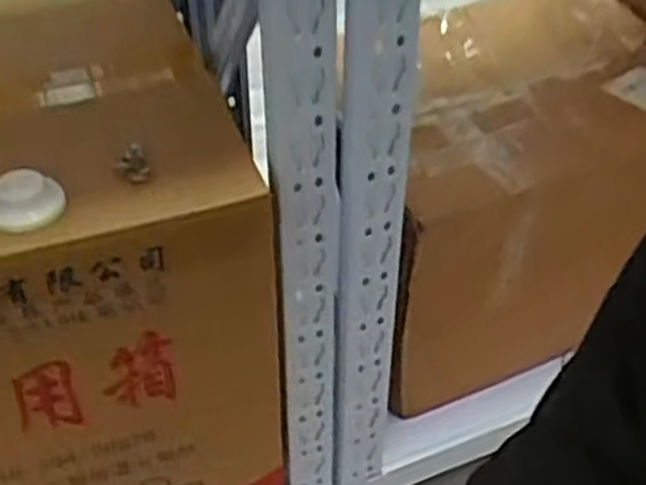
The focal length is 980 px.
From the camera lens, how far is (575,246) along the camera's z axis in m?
1.091

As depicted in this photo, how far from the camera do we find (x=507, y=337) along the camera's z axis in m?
1.132

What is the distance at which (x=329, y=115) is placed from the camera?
0.723 m

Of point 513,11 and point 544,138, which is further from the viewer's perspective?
point 513,11

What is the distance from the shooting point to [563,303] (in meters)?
1.148

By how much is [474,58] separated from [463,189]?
231mm

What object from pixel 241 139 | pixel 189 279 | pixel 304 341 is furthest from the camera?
pixel 241 139

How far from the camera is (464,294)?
3.417 feet

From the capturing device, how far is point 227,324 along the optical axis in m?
0.831

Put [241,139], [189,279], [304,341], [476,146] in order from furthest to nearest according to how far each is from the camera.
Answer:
[241,139]
[476,146]
[304,341]
[189,279]

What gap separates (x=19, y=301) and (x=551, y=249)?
23.33 inches

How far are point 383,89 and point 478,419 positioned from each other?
543 millimetres

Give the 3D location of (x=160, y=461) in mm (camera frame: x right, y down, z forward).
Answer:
(-153, 206, 920)

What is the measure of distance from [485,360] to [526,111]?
0.957ft

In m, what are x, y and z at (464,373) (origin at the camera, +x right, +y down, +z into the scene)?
(0.164, 0.152, 1.127)

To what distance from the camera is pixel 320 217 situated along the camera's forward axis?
0.788 meters

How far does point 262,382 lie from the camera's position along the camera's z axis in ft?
2.973

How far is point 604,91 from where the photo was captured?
1.068m

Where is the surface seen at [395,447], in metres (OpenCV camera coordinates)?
(0.081, 0.228, 1.082)

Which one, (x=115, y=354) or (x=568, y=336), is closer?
(x=115, y=354)

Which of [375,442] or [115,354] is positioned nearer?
[115,354]

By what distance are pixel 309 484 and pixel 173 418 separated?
24.3 cm

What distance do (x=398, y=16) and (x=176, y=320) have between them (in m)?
0.306
